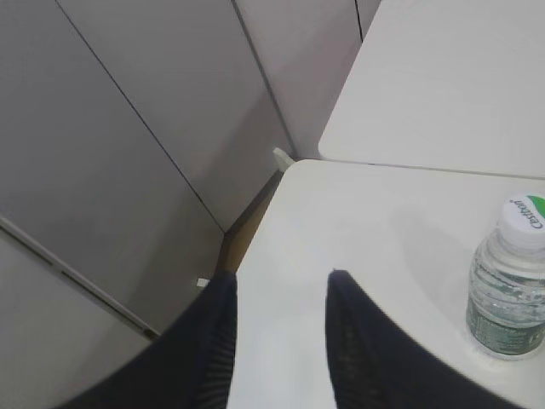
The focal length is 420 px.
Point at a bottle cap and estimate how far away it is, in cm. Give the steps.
Pixel: (521, 223)
Opposite edges: (521, 194), (521, 247)
Span in pixels = 247 − 194 = 53 px
Actual span ≈ 3.2 cm
Distance from the camera = focal length × actual span ÷ span in pixels = 420 × 3.2 ÷ 53 = 25.4 cm
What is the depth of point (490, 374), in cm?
35.4
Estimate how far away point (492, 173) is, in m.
0.48
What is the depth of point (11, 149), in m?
0.73
